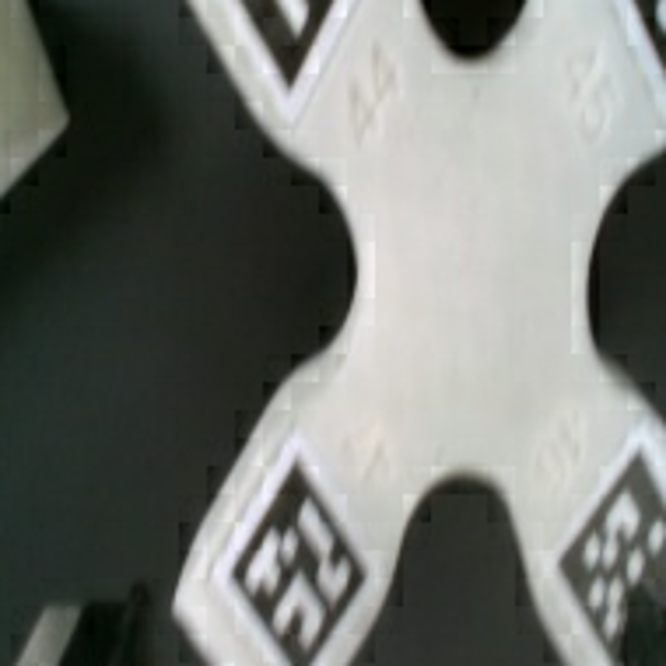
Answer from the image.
Prompt: Which one's further back, the point at [397, 562] or the point at [615, 618]?
Response: the point at [397, 562]

Prompt: What's the distance between the point at [615, 247] and the point at [418, 106]?
Response: ~7.1 centimeters

Prompt: How far off is the point at [418, 106] from whoever took this picture?
Response: ~9.2 centimeters

Prompt: What is the depth value of the point at [534, 103]?
Response: ~9.1 centimeters

Prompt: Say the depth of the point at [110, 541].
Response: ~15.3 centimeters

Prompt: Tell me the distance from the viewpoint to the point at [615, 247].
Response: ~13.6 centimeters

Prompt: Report the depth value at the point at [134, 303].
Response: ~14.1 centimeters

